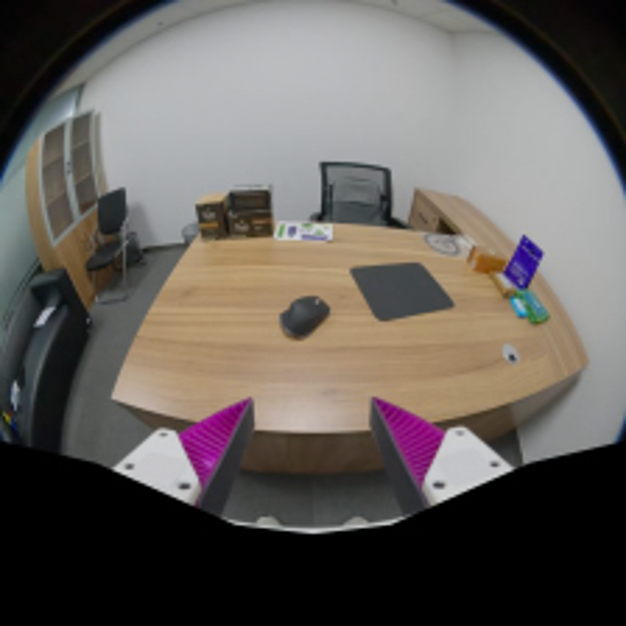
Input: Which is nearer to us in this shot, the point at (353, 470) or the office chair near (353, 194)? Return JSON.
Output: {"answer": "point at (353, 470)"}
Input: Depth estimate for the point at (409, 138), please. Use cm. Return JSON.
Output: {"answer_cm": 145.0}
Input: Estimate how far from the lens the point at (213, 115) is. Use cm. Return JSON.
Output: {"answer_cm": 129.3}
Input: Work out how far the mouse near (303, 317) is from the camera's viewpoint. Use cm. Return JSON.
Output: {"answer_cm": 49.3}
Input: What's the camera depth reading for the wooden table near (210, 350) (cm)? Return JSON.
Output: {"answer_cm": 46.7}
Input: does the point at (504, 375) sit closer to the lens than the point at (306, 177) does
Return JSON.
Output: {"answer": true}
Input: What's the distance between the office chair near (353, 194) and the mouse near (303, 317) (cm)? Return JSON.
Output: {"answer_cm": 94.6}
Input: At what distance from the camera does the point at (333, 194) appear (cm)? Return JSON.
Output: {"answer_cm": 115.4}
